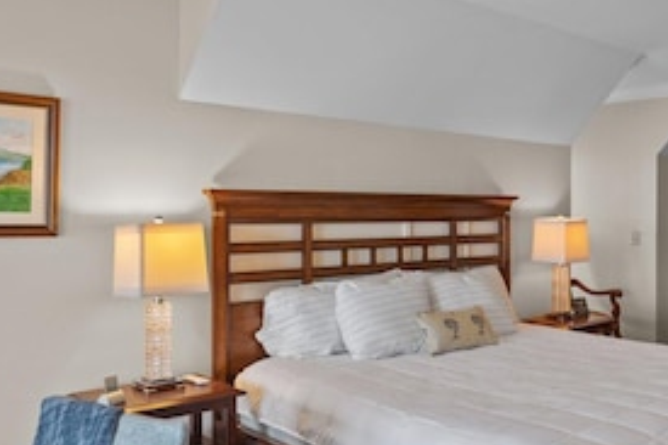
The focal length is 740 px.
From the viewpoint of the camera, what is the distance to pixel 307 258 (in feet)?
12.9

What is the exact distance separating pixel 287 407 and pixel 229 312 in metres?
0.69

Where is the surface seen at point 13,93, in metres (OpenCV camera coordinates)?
(-1.22, -0.50, 3.19)

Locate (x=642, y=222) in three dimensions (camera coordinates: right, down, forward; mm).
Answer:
(2504, 1, 5644)

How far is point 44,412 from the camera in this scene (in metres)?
2.37

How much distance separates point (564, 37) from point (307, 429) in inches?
106

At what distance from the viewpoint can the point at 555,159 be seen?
17.2 feet

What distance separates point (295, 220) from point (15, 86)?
136 cm

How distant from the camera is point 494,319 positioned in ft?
13.2

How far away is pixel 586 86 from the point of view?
4.74 metres

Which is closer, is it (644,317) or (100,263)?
(100,263)

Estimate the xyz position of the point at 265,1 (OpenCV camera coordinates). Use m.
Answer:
(-0.27, -0.97, 3.36)

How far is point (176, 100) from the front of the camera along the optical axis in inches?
141

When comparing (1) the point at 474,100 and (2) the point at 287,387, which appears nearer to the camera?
(2) the point at 287,387

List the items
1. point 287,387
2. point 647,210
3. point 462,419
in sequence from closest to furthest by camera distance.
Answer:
point 462,419 < point 287,387 < point 647,210

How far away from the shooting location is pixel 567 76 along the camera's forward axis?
4.57 metres

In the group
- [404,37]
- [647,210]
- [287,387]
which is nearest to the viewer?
[287,387]

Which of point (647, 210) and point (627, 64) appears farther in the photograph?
point (647, 210)

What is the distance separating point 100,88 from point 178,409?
1398 mm

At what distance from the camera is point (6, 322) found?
3185mm

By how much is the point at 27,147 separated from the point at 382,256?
1880 mm

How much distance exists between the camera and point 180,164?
11.8 ft

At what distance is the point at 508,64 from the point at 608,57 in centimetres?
76
